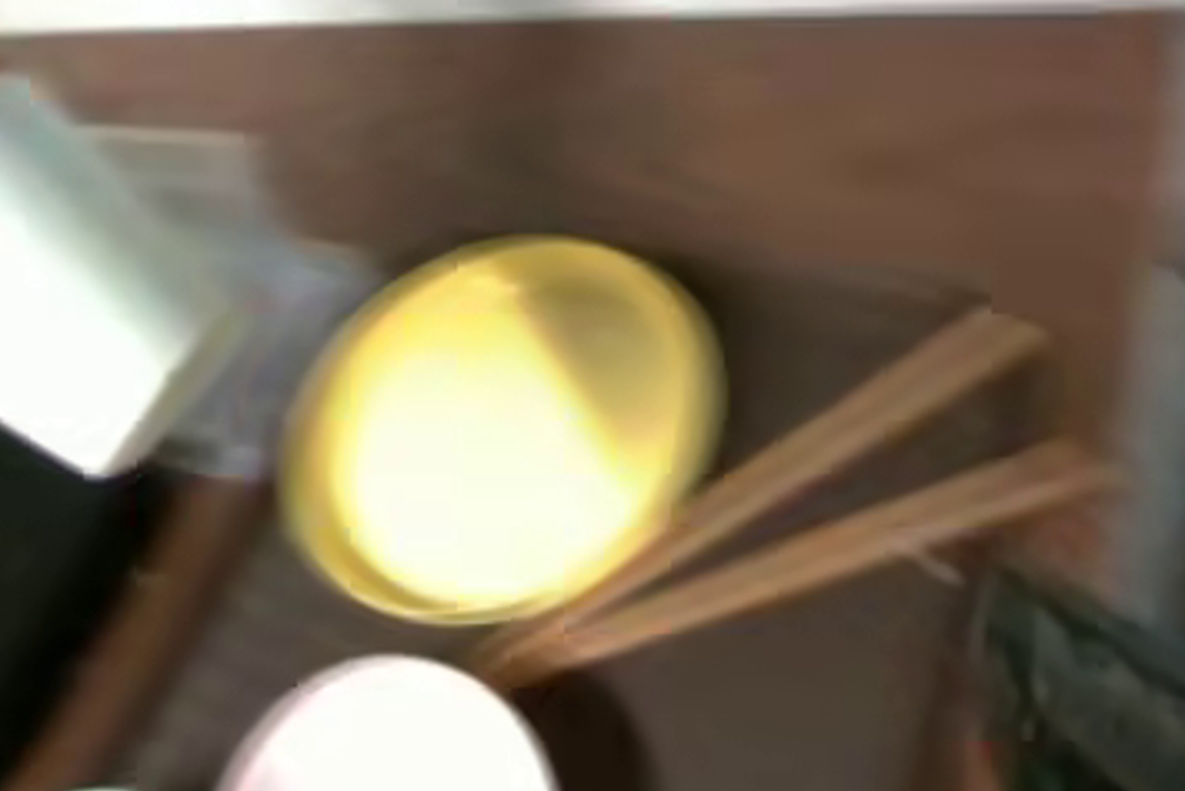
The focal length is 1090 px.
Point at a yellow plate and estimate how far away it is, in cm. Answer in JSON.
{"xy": [505, 412], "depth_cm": 47.6}
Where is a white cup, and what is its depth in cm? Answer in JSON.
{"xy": [1, 261], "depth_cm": 24.5}
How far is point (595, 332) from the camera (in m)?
0.477
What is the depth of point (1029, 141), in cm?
45.1
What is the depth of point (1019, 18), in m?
0.497
